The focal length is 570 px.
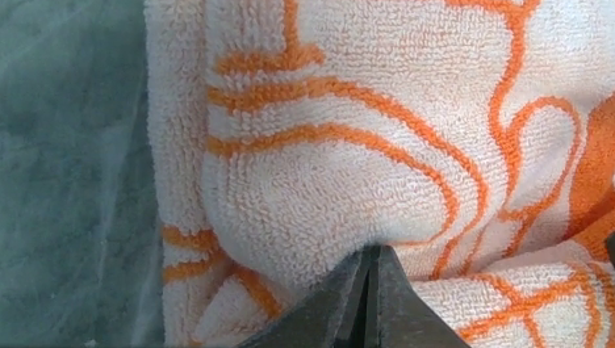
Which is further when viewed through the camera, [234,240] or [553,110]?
[553,110]

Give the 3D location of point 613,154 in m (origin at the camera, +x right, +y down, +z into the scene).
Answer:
(0.113, -0.008, 0.196)

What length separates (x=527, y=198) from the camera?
0.173 m

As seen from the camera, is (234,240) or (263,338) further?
(234,240)

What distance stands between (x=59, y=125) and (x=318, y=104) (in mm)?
51

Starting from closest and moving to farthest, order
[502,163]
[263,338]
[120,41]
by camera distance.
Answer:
1. [263,338]
2. [120,41]
3. [502,163]

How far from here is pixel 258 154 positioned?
0.389 ft

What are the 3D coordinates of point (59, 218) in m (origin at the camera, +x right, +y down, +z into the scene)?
(-0.050, 0.009, 0.125)

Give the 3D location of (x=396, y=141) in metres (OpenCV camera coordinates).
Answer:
(0.021, -0.008, 0.134)

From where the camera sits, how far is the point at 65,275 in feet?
0.423

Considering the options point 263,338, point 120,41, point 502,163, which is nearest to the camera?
point 263,338

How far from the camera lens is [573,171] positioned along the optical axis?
18.5 centimetres

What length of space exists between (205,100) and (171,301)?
0.160 ft

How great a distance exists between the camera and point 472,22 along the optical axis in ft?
0.436

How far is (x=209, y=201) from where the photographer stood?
0.394ft

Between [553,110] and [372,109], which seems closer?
[372,109]

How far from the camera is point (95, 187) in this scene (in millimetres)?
127

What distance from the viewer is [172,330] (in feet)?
0.452

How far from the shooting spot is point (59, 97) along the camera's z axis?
0.118m

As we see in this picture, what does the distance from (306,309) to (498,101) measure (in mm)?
83

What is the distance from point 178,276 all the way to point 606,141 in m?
0.152

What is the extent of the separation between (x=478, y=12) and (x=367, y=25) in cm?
3.2

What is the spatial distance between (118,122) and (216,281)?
0.041 meters
